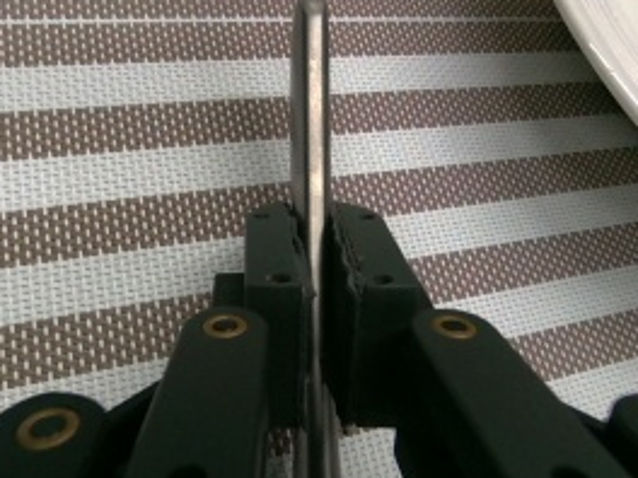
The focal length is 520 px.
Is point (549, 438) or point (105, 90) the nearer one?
point (549, 438)

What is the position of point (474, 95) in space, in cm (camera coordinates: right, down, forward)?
(4.2, -3.9, 14.9)

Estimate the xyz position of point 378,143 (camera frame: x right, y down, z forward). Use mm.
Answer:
(14, -24, 133)

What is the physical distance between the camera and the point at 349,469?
0.333 feet

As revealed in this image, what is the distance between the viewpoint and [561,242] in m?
0.141

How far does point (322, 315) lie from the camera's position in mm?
94

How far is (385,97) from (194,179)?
0.056 meters

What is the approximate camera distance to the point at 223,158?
117 mm

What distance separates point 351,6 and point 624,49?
67 millimetres

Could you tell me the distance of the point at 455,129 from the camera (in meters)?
0.143

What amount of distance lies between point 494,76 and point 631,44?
3.4 centimetres

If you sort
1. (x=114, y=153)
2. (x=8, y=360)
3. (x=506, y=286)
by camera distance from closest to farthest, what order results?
(x=8, y=360), (x=114, y=153), (x=506, y=286)

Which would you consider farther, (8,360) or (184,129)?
(184,129)

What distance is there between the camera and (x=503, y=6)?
166 mm

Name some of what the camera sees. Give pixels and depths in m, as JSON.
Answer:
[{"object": "knife", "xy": [312, 121], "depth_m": 0.098}, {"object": "striped mat", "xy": [100, 172], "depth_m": 0.107}]

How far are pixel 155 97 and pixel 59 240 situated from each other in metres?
0.040

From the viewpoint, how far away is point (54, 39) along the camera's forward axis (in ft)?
0.374

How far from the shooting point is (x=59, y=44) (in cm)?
11.4
